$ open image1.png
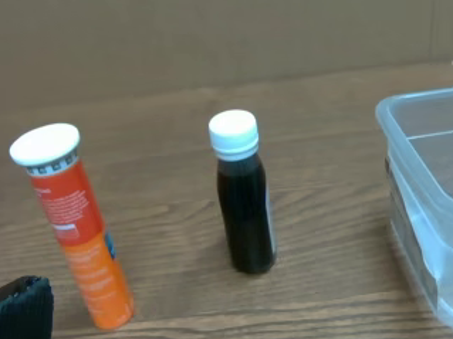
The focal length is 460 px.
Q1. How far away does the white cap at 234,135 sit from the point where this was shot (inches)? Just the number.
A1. 10.7

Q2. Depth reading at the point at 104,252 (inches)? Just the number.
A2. 10.9

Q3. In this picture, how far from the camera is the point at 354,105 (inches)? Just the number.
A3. 20.1

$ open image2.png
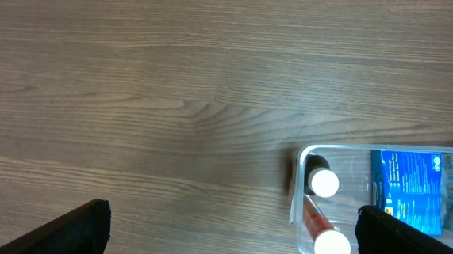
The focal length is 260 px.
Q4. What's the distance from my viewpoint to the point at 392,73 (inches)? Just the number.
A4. 15.1

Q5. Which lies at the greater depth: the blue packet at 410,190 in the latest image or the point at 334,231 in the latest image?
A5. blue packet at 410,190 in the latest image

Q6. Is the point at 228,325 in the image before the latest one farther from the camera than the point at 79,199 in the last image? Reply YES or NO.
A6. NO

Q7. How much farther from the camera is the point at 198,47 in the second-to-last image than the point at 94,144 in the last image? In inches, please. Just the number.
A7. 7.1

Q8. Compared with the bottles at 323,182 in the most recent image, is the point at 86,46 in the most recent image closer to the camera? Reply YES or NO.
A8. NO

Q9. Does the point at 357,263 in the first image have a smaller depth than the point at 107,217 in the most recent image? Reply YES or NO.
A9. NO

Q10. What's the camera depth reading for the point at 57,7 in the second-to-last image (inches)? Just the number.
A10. 22.8

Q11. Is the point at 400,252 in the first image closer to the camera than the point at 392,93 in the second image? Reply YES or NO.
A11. YES

